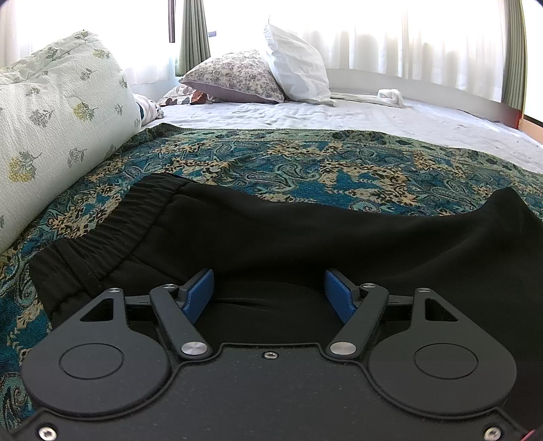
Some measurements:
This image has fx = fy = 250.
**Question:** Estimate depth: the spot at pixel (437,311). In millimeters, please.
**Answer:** roughly 75 millimeters

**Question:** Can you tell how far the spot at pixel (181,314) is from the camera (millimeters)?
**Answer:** roughly 77 millimeters

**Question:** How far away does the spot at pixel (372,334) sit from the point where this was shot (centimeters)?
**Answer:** roughly 6.7 centimeters

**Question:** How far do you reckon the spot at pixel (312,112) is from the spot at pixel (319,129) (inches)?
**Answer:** roughly 9.7 inches

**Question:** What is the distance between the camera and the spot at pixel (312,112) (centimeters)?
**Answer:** roughly 70.1 centimeters

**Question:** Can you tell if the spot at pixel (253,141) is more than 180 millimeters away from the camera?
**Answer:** yes

